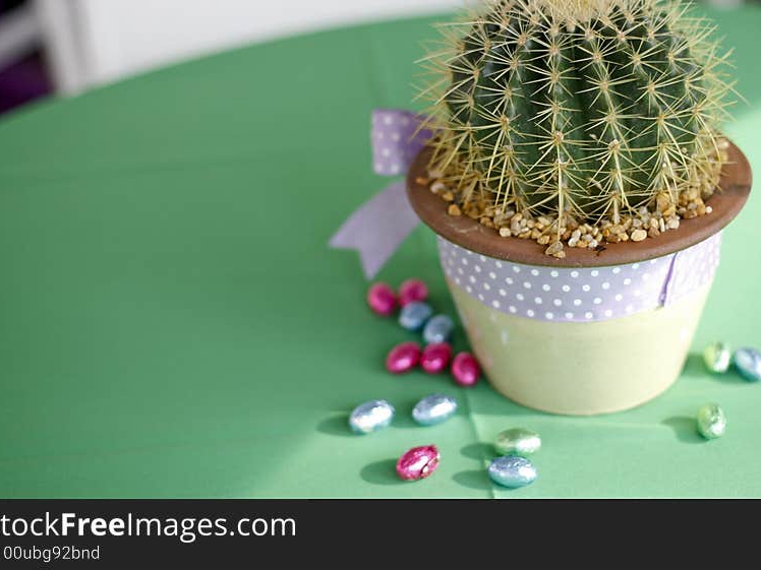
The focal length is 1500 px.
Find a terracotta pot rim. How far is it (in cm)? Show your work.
Location: (582, 257)
Opposite edges: (429, 227), (738, 211)
Size in the image = sqrt((738 - 429)^2 + (227 - 211)^2) = 309 px
Real size ≈ 16.5 cm
Distance = focal length * real size / size in the image = 1500 * 16.5 / 309 = 80.1 cm
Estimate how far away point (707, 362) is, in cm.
89.7
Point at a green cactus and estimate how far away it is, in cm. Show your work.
Location: (579, 93)
Opposite edges: (423, 93), (725, 97)
Size in the image = sqrt((725 - 423)^2 + (97 - 93)^2) = 302 px
Real size ≈ 16.0 cm
Distance = focal length * real size / size in the image = 1500 * 16.0 / 302 = 79.5 cm
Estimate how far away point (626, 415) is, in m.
0.868
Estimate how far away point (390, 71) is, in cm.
128.1
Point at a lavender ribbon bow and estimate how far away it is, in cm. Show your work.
Location: (394, 198)
Opposite edges: (365, 275), (406, 111)
Size in the image = sqrt((406 - 365)^2 + (275 - 111)^2) = 169 px
Real size ≈ 10.8 cm
Distance = focal length * real size / size in the image = 1500 * 10.8 / 169 = 95.9 cm
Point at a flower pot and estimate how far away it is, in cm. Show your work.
Location: (581, 303)
Opposite edges: (459, 309), (706, 297)
Size in the image = sqrt((706 - 459)^2 + (309 - 297)^2) = 247 px
Real size ≈ 13.7 cm
Distance = focal length * real size / size in the image = 1500 * 13.7 / 247 = 83.2 cm
